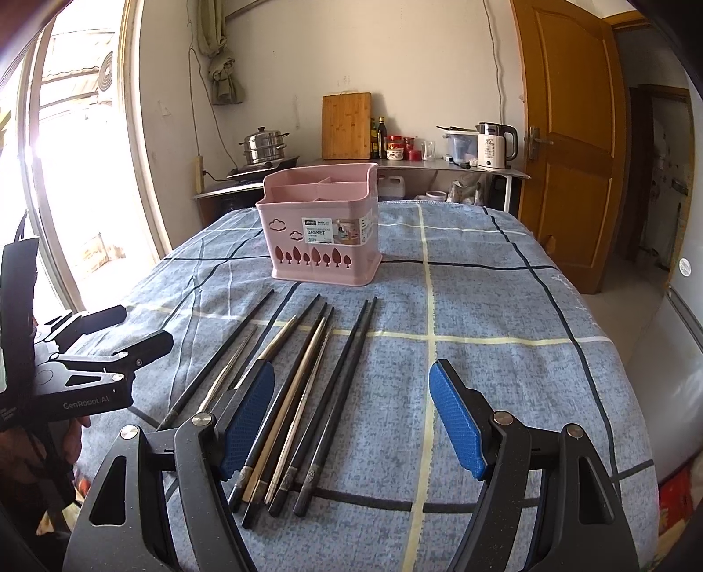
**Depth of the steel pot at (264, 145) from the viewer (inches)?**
51.3 in

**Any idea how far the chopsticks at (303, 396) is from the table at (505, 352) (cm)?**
18.5 cm

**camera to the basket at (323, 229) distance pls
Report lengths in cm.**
31.3 cm

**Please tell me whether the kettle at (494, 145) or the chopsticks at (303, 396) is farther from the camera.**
the kettle

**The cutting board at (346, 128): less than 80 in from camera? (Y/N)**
Y

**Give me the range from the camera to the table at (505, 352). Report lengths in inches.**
8.6 in

